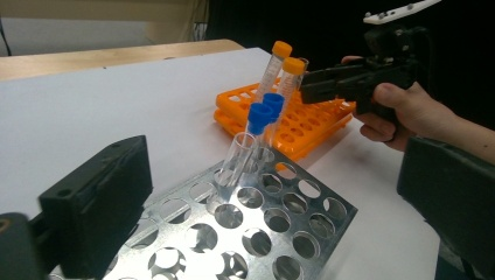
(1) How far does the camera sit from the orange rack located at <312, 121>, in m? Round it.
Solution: Roughly 0.34m.
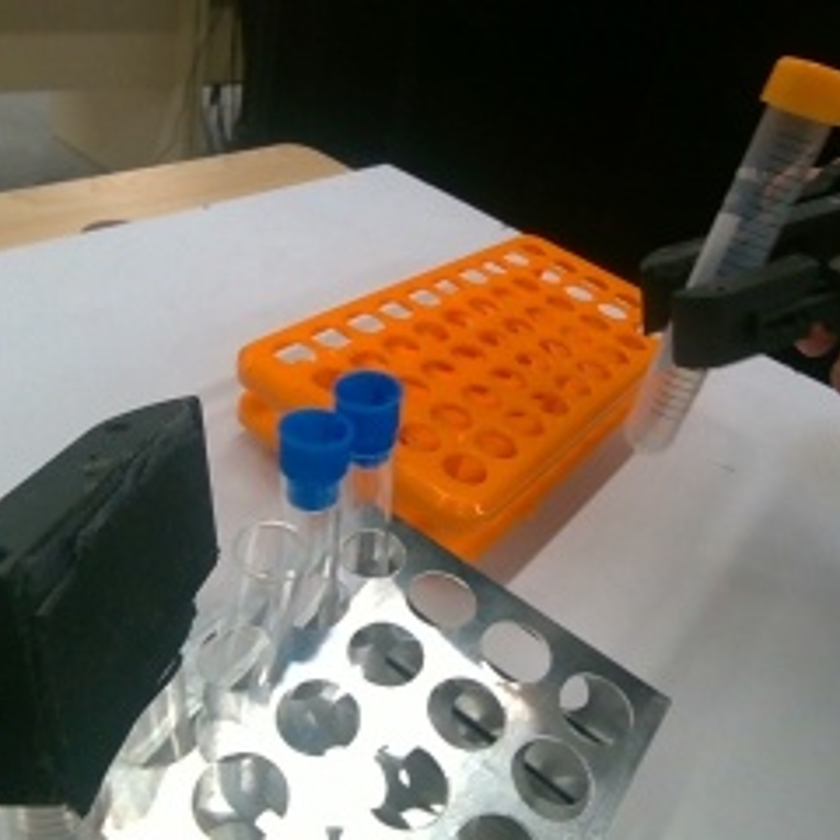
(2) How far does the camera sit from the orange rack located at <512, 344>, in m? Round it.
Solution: Roughly 0.36m.
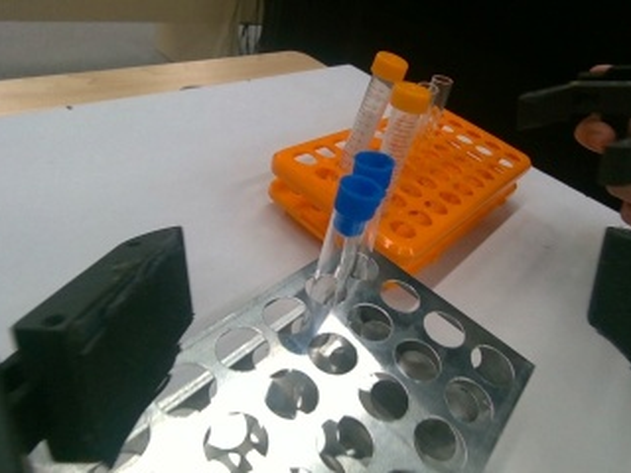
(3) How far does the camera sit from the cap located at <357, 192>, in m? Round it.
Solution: Roughly 0.16m.
